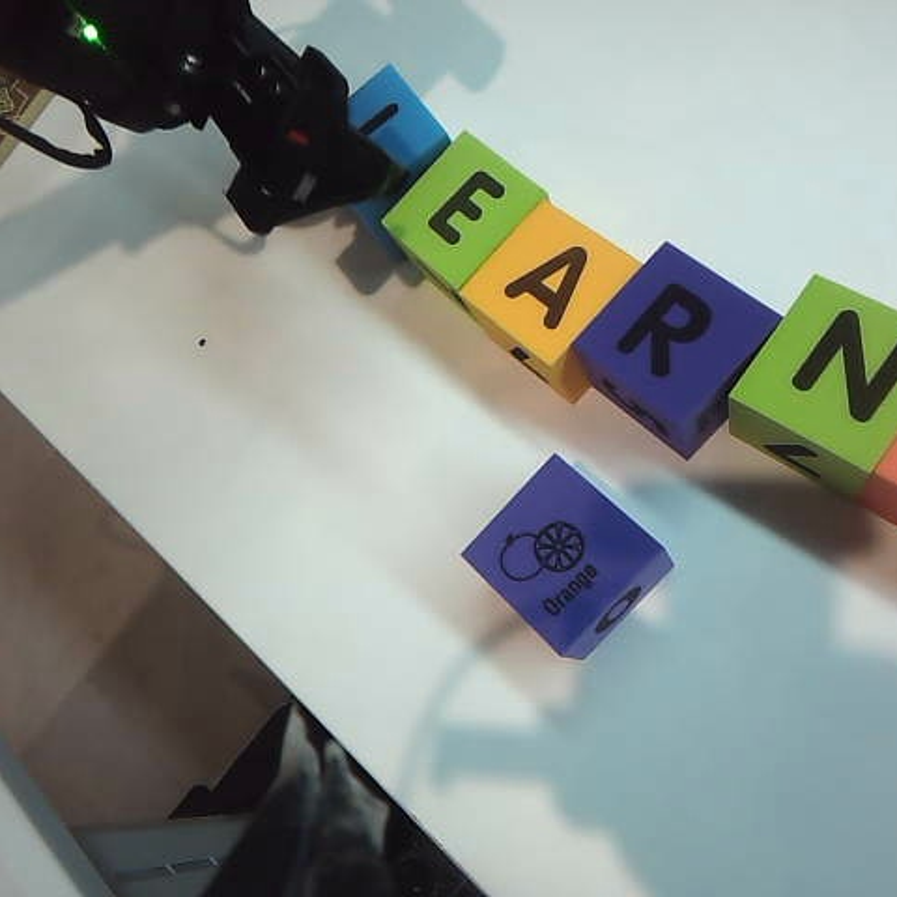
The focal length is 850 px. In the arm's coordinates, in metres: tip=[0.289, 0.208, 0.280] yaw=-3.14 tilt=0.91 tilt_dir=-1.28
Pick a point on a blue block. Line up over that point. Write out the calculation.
Blue block: pixel (384, 103)
Spot straight below the gripper: (614, 740)
Error right in the picture ≈ -0.075 m
Error up in the picture ≈ 0.260 m
Picture right, in the arm's axes = (cos(yaw), sin(yaw)) = (cos(-3.14), sin(-3.14)) = (-1.000, -0.002)
Picture up, in the arm's axes = (-sin(yaw), cos(yaw)) = (0.002, -1.000)
Move = error right × picture right + error up × picture up = -0.075 × (-1.000, -0.002) + 0.260 × (0.002, -1.000) = (0.076, -0.260) m
Target = tip + move = (0.289, 0.208) + (0.076, -0.260) = (0.365, -0.052) m
Distance to move = √(0.076² + (-0.260)²) = 0.271 m
Lined up to begin with (within 0.02 m)? 0.271 ≥ 0.02, so no
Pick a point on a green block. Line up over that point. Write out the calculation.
Green block: pixel (838, 382)
Spot straight below the gripper: (614, 740)
Error right in the picture ≈ 0.086 m
Error up in the picture ≈ 0.117 m
Picture right, in the arm's axes = (cos(yaw), sin(yaw)) = (cos(-3.14), sin(-3.14)) = (-1.000, -0.002)
Picture up, in the arm's axes = (-sin(yaw), cos(yaw)) = (0.002, -1.000)
Move = error right × picture right + error up × picture up = 0.086 × (-1.000, -0.002) + 0.117 × (0.002, -1.000) = (-0.086, -0.117) m
Target = tip + move = (0.289, 0.208) + (-0.086, -0.117) = (0.203, 0.091) m
Distance to move = √((-0.086)² + (-0.117)²) = 0.145 m
Lined up to begin with (within 0.02 m)? 0.145 ≥ 0.02, so no
